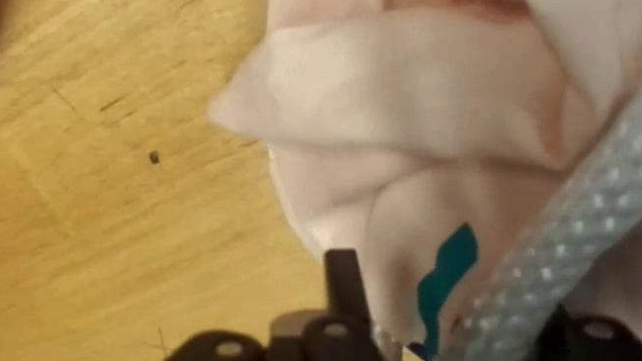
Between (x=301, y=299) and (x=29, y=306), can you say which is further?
(x=29, y=306)

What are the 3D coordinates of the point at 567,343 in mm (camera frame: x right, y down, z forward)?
(42, 28, 125)

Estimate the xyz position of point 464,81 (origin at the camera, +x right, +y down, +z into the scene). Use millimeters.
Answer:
(31, -22, 162)

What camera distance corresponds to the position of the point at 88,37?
0.809 ft

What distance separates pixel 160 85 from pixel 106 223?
6.3 cm

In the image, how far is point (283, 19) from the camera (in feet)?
0.716

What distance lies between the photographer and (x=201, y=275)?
0.275 metres

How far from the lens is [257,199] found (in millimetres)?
256

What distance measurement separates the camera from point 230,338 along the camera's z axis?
11.9cm

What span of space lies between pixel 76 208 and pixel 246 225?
0.069 meters

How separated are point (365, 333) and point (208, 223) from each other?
14.8cm

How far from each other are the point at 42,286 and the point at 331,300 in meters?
0.193

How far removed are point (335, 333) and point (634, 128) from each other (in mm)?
59

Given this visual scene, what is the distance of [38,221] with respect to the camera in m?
0.282

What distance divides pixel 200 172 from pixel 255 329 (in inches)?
2.63

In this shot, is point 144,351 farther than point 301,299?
Yes

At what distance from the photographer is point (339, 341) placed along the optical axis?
0.123 meters

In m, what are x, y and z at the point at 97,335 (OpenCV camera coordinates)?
(-0.094, 0.065, 0.299)

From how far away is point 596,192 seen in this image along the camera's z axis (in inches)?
4.77

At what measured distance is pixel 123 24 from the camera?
24.2 centimetres
